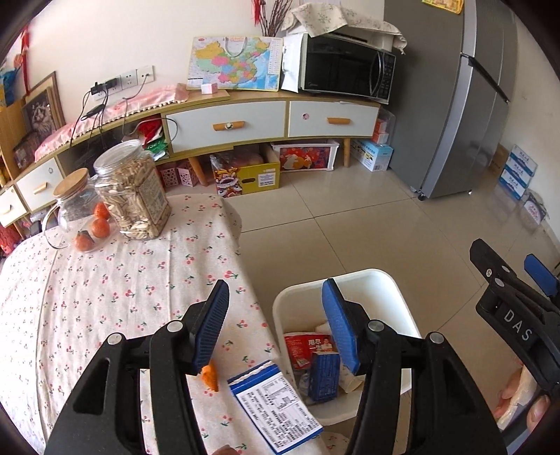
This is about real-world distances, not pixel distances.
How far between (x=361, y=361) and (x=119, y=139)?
3.640ft

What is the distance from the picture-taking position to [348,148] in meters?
1.04

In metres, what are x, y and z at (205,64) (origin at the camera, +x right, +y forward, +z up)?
(-0.314, 0.712, 0.746)

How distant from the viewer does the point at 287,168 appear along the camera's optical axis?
1.04m

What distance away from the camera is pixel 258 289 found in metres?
0.62

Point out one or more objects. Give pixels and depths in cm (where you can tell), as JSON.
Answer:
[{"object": "cherry-print tablecloth", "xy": [105, 298], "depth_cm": 24.1}, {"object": "blue-and-white carton", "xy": [277, 406], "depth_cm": 16.3}, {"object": "low cabinet", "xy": [266, 119], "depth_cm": 78.7}, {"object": "white bin", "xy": [382, 284], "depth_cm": 35.5}, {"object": "microwave", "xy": [347, 68], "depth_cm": 65.4}, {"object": "lidded glass jug", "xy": [75, 203]}]

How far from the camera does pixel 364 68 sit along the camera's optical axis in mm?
661

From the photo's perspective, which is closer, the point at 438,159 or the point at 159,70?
the point at 159,70

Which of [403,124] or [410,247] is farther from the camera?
[403,124]

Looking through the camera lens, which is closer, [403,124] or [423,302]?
[423,302]

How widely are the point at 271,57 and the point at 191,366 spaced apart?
1.06 m

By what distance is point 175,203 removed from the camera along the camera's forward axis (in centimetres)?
38.5

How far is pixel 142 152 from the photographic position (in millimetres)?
269

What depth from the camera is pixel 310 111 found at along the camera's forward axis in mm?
808

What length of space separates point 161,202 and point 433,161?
1.12 m

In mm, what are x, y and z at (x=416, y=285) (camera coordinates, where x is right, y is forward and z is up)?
(496, 626, -189)

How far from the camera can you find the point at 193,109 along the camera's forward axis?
0.66 metres

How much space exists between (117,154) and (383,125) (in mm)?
1199
